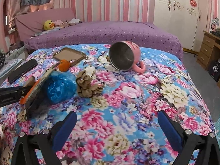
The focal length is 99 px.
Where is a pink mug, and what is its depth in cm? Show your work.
Position in the image: (126, 57)
Endpoints: (125, 71), (129, 41)
Span in pixels = √((129 - 125)² + (71 - 41)²) = 30 px
Physical span ≈ 7.6 cm
Distance = focal length · physical span / span in pixels = 99 · 7.6 / 30 = 25.1 cm
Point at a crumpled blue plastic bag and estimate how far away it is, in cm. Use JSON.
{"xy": [60, 87], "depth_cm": 14.4}
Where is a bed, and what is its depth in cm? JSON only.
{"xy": [132, 31], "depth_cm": 84.4}
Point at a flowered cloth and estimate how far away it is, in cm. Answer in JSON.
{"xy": [119, 108], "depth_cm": 16.7}
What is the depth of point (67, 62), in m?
0.255
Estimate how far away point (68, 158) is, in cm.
9.4
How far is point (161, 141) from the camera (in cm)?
11.5
